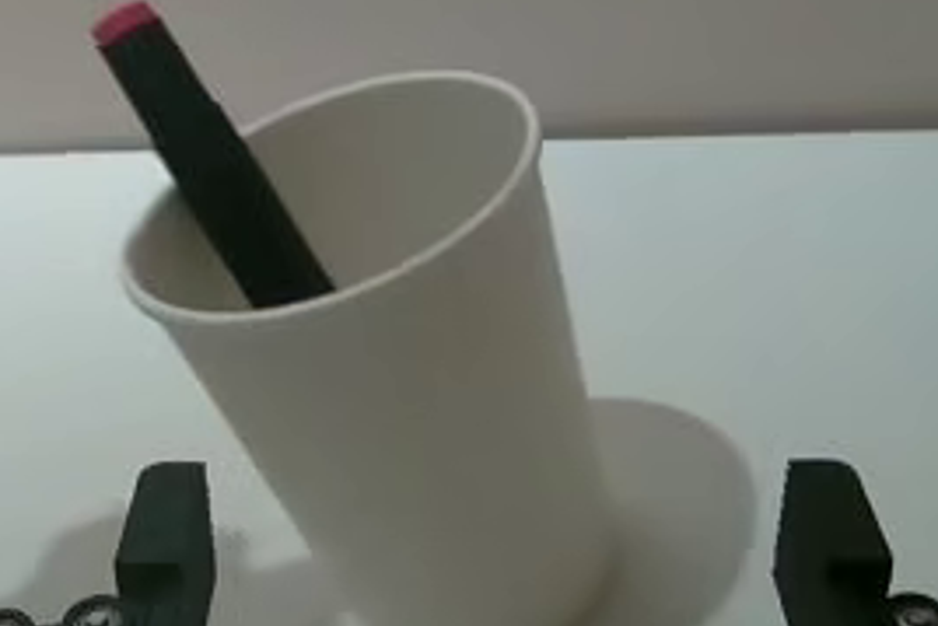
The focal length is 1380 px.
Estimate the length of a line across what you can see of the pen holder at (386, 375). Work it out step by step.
Real size: about 12.9 cm
Edges: (271, 115), (601, 585)
Apparent size = sqrt((601 - 271)^2 + (585 - 115)^2) = 574 px
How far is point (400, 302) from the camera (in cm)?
24.1
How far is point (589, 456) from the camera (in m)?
0.30
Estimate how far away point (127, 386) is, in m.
0.46
